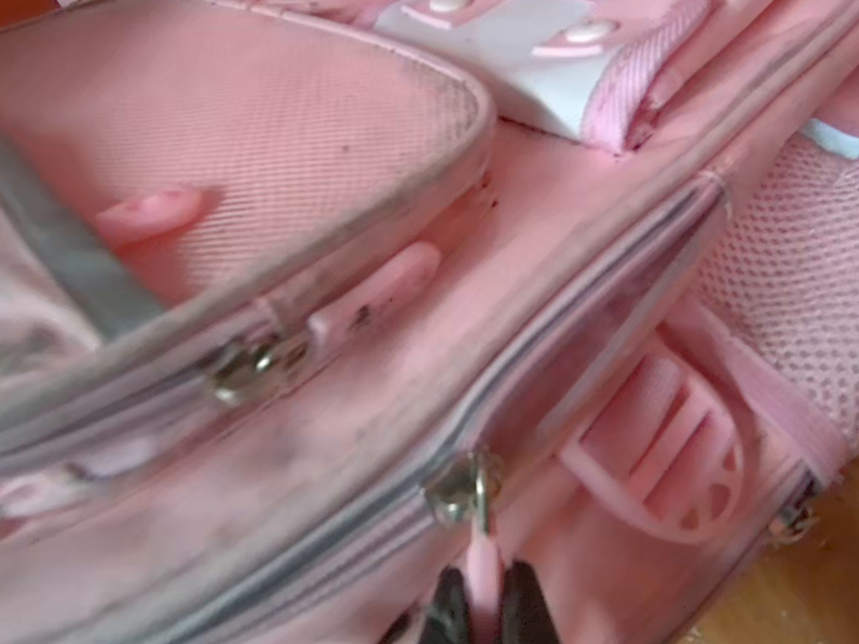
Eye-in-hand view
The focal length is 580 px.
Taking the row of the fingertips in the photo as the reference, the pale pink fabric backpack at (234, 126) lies above it.
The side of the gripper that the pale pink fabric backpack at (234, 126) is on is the left.
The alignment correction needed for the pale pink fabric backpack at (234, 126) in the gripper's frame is 0.062 metres left and 0.051 metres up.
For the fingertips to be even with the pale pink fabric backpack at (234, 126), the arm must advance 0.085 metres.
